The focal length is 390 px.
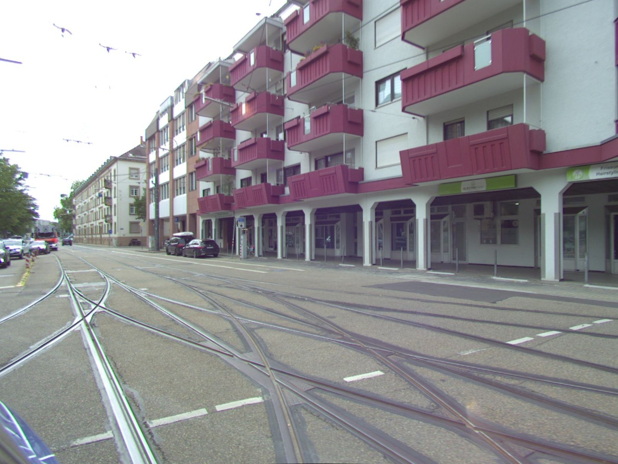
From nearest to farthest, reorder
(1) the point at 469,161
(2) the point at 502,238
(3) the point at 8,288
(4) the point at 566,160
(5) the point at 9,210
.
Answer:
(4) the point at 566,160 < (1) the point at 469,161 < (3) the point at 8,288 < (2) the point at 502,238 < (5) the point at 9,210

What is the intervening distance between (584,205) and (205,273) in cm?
1572

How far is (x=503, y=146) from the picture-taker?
38.1 feet

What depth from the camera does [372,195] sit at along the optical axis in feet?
59.5

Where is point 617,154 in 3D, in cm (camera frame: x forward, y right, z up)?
(964, 791, 193)

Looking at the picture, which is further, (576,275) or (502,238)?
(502,238)

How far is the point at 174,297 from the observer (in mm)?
10280

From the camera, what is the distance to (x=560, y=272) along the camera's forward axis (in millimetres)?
11530

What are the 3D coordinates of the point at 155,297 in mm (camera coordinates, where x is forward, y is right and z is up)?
(10436, -4105, -1685)

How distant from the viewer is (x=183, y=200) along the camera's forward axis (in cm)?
4157

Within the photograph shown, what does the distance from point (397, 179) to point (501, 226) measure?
293 inches

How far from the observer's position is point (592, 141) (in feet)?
35.6

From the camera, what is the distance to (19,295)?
11.7 meters

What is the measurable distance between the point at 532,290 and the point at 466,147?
4.90 metres

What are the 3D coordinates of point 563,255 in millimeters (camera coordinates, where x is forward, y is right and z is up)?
(11611, 7845, -708)

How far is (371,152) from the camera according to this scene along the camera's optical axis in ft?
59.5

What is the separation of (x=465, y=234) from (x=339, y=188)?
21.9ft

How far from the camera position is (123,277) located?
16.5 meters

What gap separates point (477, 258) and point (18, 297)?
17.6m

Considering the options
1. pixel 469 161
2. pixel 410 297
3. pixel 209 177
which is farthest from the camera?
pixel 209 177

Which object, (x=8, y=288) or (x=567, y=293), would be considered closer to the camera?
(x=567, y=293)

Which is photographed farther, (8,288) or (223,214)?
(223,214)

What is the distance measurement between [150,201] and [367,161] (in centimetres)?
4268
